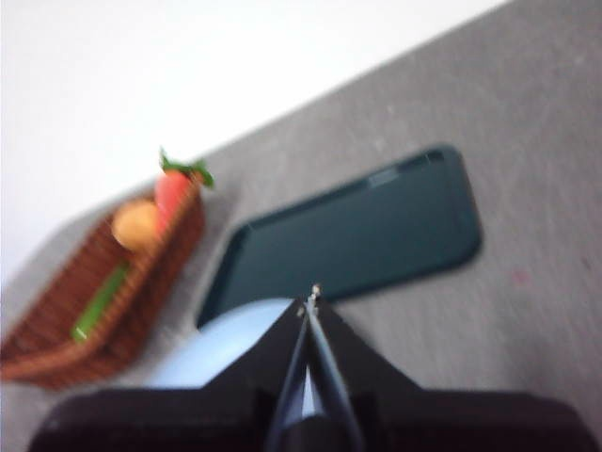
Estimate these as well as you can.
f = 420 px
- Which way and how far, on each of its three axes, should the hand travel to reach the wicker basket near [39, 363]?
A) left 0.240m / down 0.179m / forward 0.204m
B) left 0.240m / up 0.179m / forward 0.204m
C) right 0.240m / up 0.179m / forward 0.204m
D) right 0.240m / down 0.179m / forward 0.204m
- A) left 0.240m / down 0.179m / forward 0.204m
